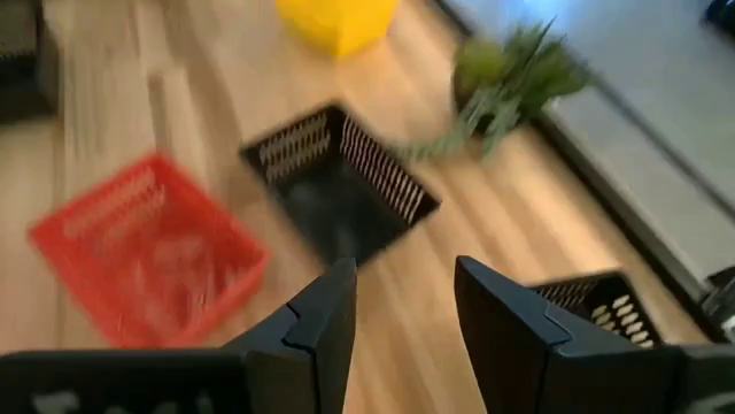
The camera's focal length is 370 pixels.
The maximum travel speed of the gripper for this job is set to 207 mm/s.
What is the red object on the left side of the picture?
It is a red basket with slotted sides.
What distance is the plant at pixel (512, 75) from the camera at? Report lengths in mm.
368
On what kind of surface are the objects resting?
They are resting on a light brown surface with a wood-grain appearance.
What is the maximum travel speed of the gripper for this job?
207 mm/s
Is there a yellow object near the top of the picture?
Yes, a yellow object is visible near the top.
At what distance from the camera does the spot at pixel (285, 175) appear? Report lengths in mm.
381
